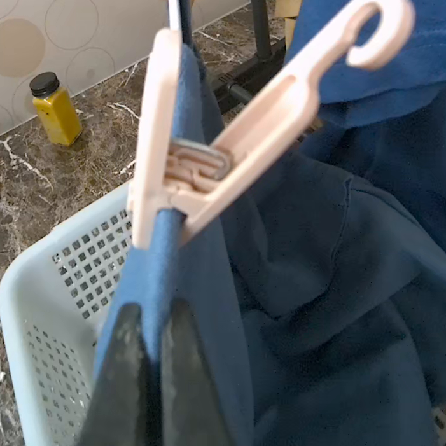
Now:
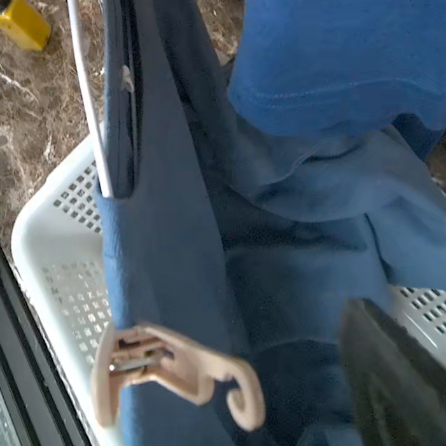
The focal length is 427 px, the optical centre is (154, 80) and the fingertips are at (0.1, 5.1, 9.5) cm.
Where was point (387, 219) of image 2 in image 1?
[414, 304]
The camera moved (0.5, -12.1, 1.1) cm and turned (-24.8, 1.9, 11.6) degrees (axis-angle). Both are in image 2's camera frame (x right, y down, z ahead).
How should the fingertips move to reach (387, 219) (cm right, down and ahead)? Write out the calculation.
Same point in image 1: (414, 304)
Lens distortion: small
Corrected for the turn = (414, 304) rotated by (24.8, -1.9, -11.6) degrees = (390, 53)
Shift in y = 53 - 219 = -166 px
Pixels from centre = 53 - 80 = -27 px
Depth = (focal length * move down - pixels from centre * move ahead) / shift = (427 * (-12.1) - (-27) * 1.1) / (-166) = (-5166.7 - (-29.7)) / (-166) = -5137 / (-166) = 30.9 cm
Right of the camera: about 16.8 cm
Down from the camera: about 9.4 cm
Offset = (right, down, depth) - fingertips = (16.8, 9.4, 30.9) - (0.1, 5.1, 9.5) = (16.7, 4.3, 21.4) cm
Between the fingers? no
